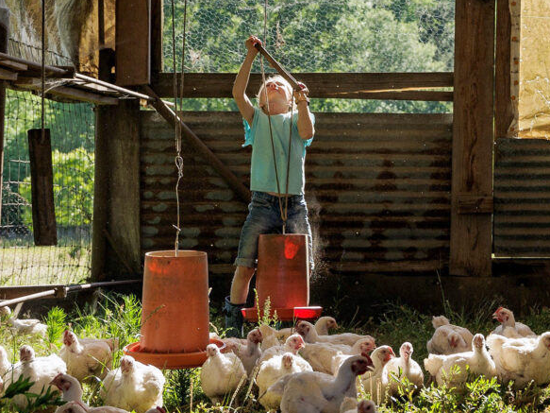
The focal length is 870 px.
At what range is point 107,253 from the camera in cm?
868

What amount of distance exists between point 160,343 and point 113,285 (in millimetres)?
4633

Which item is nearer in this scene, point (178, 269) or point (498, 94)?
point (178, 269)

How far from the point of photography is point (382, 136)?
344 inches

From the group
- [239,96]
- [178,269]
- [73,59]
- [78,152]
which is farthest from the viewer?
[78,152]

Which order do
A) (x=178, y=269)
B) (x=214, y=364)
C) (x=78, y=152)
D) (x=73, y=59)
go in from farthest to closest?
(x=78, y=152), (x=73, y=59), (x=214, y=364), (x=178, y=269)

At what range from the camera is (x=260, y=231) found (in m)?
6.46

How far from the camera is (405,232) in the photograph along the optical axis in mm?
8711

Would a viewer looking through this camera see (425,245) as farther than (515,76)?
Yes

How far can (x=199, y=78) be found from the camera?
8.51 meters

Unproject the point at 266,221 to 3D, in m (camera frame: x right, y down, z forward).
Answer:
(-0.07, 0.11, 6.46)

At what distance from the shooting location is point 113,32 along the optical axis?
8353 mm

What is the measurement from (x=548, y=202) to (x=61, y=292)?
15.7 ft

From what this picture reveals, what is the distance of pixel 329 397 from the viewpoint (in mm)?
4476

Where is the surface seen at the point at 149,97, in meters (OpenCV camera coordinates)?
(-1.17, -1.01, 8.08)

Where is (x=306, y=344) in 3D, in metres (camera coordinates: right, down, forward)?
(0.22, 0.98, 6.17)

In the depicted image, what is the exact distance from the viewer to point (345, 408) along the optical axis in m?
4.44

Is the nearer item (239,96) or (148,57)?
(239,96)

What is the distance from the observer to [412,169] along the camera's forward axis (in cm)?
869

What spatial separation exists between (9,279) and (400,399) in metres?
6.20

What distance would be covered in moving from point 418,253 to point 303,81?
6.68 ft

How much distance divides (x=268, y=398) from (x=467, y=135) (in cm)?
426

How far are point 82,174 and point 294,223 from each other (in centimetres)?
897
